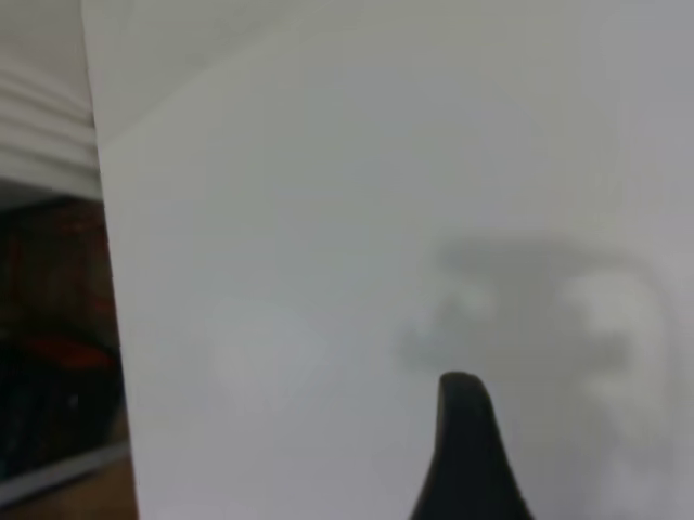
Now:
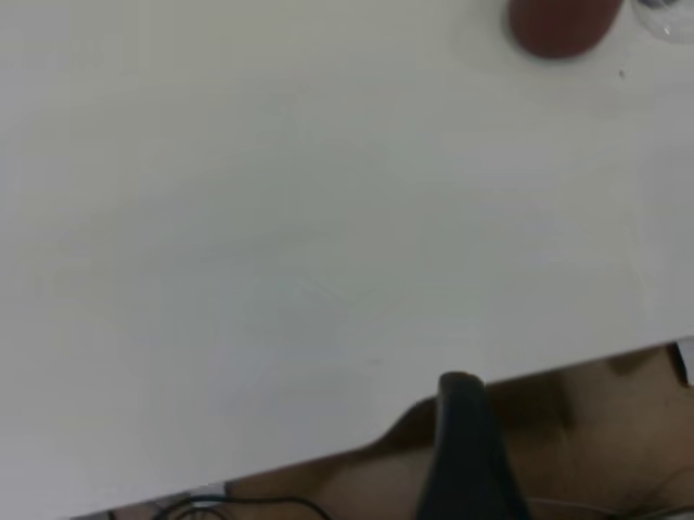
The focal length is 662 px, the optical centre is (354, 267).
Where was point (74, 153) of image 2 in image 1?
[322, 265]
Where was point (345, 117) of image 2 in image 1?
[614, 240]
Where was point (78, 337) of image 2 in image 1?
[333, 452]
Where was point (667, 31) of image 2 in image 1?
out of view
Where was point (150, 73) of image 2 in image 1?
[393, 178]
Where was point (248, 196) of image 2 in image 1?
[496, 327]
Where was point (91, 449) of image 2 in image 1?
out of view
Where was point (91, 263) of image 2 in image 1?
[342, 381]
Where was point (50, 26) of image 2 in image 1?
[292, 120]
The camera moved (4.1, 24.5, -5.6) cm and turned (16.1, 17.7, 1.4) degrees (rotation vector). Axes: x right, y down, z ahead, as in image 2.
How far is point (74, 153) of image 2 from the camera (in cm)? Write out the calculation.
Match in image 1: (322, 265)
Lens distortion: small
With the camera's turn undone = (322, 265) rotated by (-16.1, -17.7, -1.4) degrees = (102, 468)
Parallax in y = 468 - 153 = 315 px
Pixels from centre = 468 - 267 = 201 px
Depth = (focal length · move down - pixels from centre · move ahead) / parallax = (662 · 24.5 - 201 · (-5.6)) / 315 = (16219 - (-1125.6)) / 315 = 17344.6 / 315 = 55.1 cm
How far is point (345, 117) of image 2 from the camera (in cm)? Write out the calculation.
Match in image 1: (614, 240)
Lens distortion: small
With the camera's turn undone = (614, 240) rotated by (-16.1, -17.7, -1.4) degrees = (401, 422)
Parallax in y = 422 - 117 = 305 px
Pixels from centre = 422 - 267 = 155 px
Depth = (focal length · move down - pixels from centre · move ahead) / parallax = (662 · 24.5 - 155 · (-5.6)) / 305 = (16219 - (-868)) / 305 = 17087 / 305 = 56.0 cm
